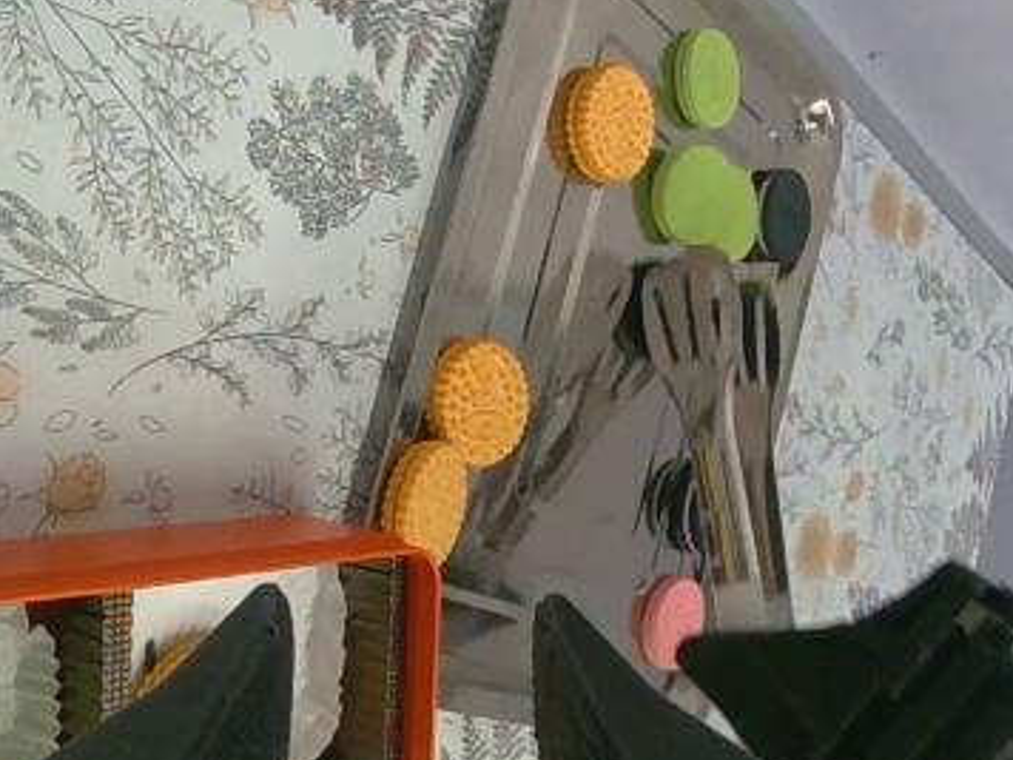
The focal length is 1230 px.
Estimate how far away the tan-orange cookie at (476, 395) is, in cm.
46.2
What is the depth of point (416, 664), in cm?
39.5
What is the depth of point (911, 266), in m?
0.742
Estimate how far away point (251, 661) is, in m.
0.116
